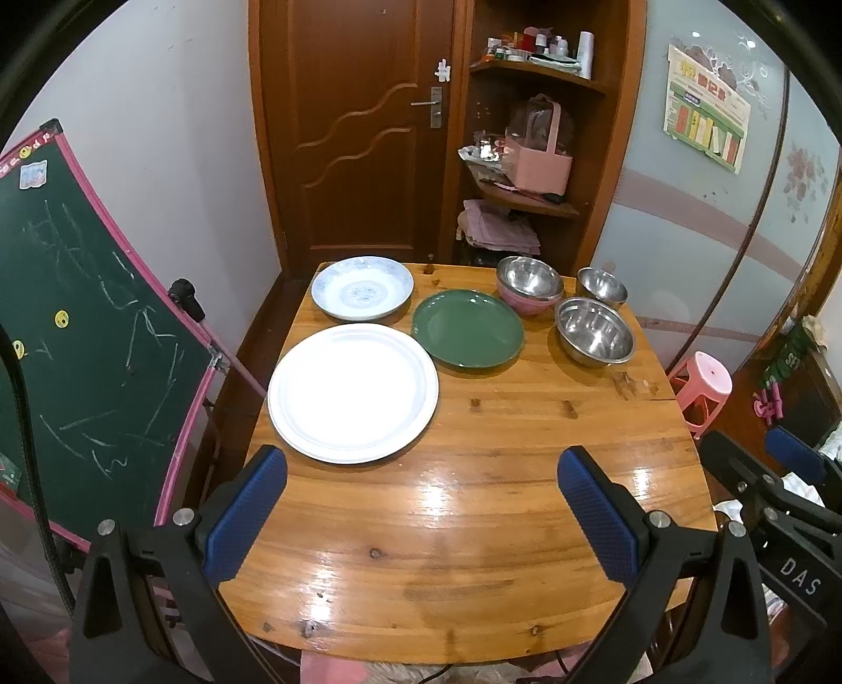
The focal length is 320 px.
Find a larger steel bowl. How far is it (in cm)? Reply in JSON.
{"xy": [594, 331], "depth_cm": 50.8}
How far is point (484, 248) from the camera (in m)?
1.19
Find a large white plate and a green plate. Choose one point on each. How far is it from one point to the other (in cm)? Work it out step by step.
Large white plate: at (352, 392), depth ~ 43.2 cm
Green plate: at (468, 328), depth ~ 51.3 cm
Gap in the image plane ~ 19.3 cm
Depth gap = 51.3 - 43.2 = 8.1 cm
Straight-line distance = sqrt(gap in the image plane**2 + depth gap**2) = sqrt(19.3**2 + 8.1**2) = 20.9 cm
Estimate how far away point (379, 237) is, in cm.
155.5
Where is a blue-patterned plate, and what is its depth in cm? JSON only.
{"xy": [362, 288], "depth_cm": 57.6}
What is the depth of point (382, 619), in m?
0.24
